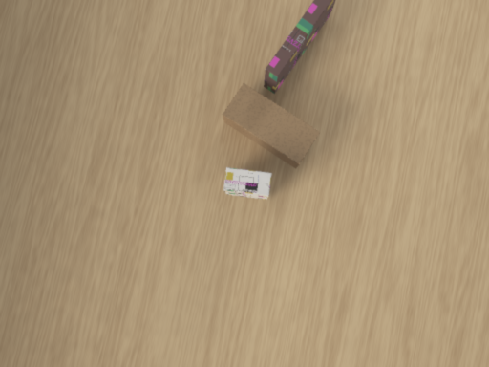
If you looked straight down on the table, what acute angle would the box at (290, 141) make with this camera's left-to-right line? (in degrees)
33

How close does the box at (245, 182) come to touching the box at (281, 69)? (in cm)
11.5

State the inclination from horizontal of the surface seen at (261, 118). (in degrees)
0

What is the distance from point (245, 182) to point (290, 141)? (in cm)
8.4

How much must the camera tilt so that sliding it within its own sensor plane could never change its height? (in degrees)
5

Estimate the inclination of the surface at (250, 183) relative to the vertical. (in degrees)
90

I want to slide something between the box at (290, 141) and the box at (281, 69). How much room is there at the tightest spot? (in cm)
2.1

